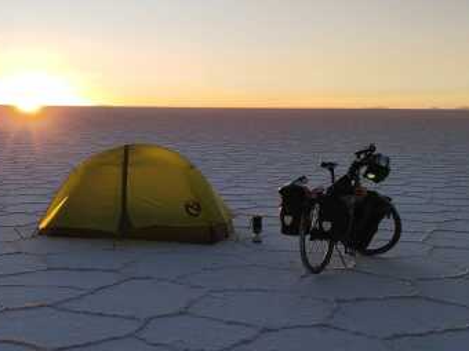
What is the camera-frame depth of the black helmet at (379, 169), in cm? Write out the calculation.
Edges: (377, 153), (377, 183)
Actual size across the line of sight ≈ 16.4 cm
Apparent size = 183 - 153 = 30 px
Focal length ≈ 720 px
Depth = focal length · actual size / apparent size = 720 · 16.4 / 30 = 393.6 cm
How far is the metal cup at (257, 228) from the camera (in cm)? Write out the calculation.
Edges: (256, 214), (256, 243)
Actual size across the line of sight ≈ 18.8 cm
Apparent size = 243 - 214 = 29 px
Depth = focal length · actual size / apparent size = 720 · 18.8 / 29 = 466.8 cm
